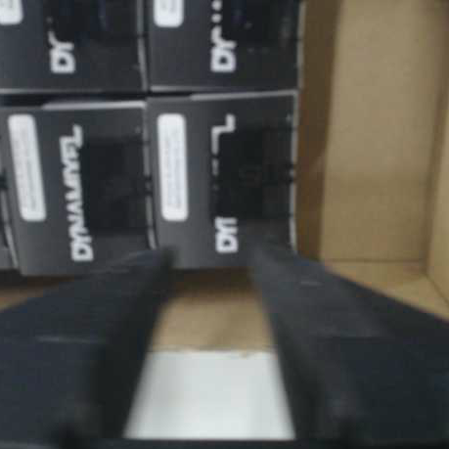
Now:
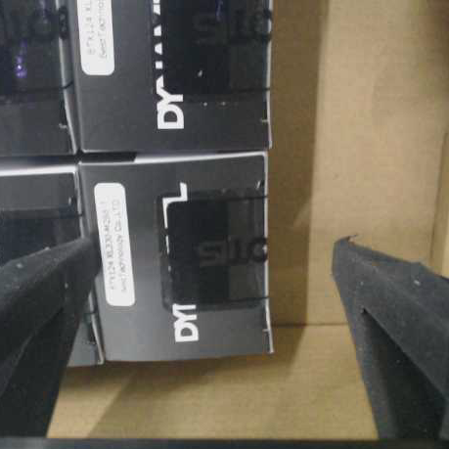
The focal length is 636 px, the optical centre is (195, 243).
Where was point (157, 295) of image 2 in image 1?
[205, 211]
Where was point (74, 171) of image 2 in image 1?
[143, 105]
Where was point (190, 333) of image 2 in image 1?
[229, 243]
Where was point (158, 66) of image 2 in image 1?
[215, 18]
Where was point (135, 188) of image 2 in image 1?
[191, 120]
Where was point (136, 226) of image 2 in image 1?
[191, 151]
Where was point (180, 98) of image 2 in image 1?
[231, 45]
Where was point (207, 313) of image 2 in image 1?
[245, 227]
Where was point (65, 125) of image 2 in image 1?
[138, 66]
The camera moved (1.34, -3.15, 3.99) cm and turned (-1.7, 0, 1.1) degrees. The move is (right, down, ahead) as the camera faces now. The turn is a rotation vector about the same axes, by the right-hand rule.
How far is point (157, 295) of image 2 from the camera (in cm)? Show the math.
Same point in image 1: (205, 211)
Lens distortion: small
With the camera's turn undone = (205, 211) rotated by (1.7, 0, -1.1) degrees = (204, 192)
Parallax in y = 192 - 295 = -103 px
Pixels from centre = 192 - 243 = -51 px
Depth = (focal length * move down - pixels from centre * move ahead) / parallax = (636 * (-3.15) - (-51) * 3.99) / (-103) = (-2003.4 - (-203.49)) / (-103) = -1799.91 / (-103) = 17.5 cm
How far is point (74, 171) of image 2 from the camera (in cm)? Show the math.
Same point in image 1: (143, 105)
Lens distortion: small
With the camera's turn undone = (143, 105) rotated by (1.7, 0, -1.1) degrees = (140, 86)
Parallax in y = 86 - 171 = -85 px
Pixels from centre = 86 - 243 = -157 px
Depth = (focal length * move down - pixels from centre * move ahead) / parallax = (636 * (-3.15) - (-157) * 3.99) / (-85) = (-2003.4 - (-626.43)) / (-85) = -1376.97 / (-85) = 16.2 cm
